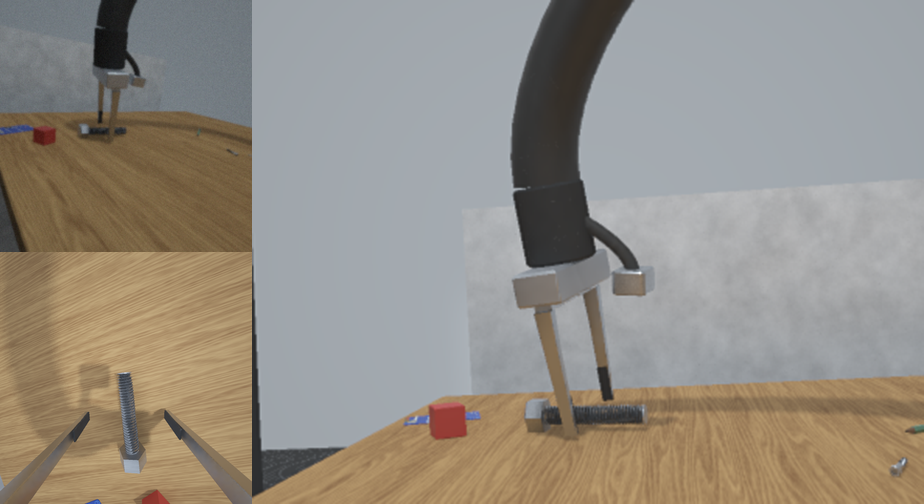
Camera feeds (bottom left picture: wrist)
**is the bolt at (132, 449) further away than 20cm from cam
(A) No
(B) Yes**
A

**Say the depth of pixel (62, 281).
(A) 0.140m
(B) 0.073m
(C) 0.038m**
A

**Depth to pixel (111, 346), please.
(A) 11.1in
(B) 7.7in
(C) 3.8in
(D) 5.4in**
D

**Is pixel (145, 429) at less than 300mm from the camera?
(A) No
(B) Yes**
B

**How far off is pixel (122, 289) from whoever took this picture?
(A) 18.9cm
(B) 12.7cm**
B

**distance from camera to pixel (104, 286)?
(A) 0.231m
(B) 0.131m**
B

